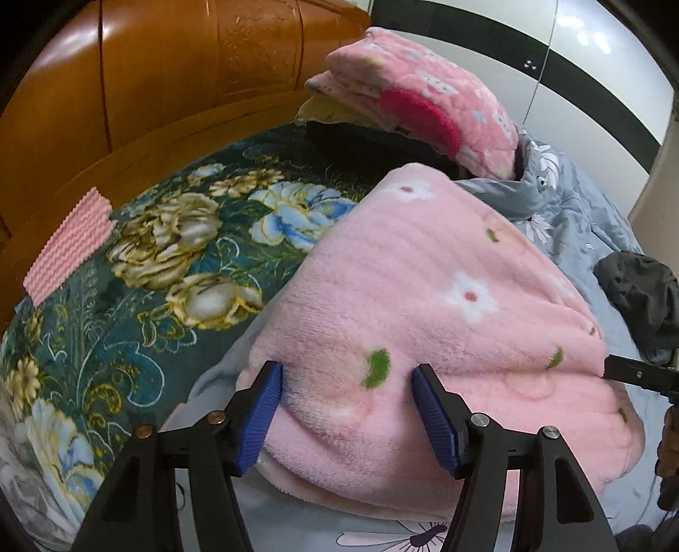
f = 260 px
Which of point x=566, y=267 and point x=500, y=382 is at the front, depth-wise? Answer in a sentence. -> It's point x=500, y=382.
What's the distance to point x=400, y=332 from the camera position in inches? Round it. Tell me briefly. -> Approximately 4 in.
What's the straight distance from point x=479, y=339 over to point x=347, y=263 in inches? Round it. Tell me briefly. -> 3 in
How far do you reckon point x=500, y=382 is from point x=566, y=267 in inches? Round it. Tell me briefly. -> 15 in or so.
Which is further into the scene, point x=499, y=109 or point x=347, y=263? Answer in a sentence. -> Point x=499, y=109 is further.
Depth check: which is nearer the camera, point x=242, y=291 or point x=479, y=339? Tell me briefly. -> Point x=479, y=339, I think.
Can you measure point x=400, y=332 to point x=242, y=291 in inches? Round it. Tell me briefly. -> Just about 10 in.
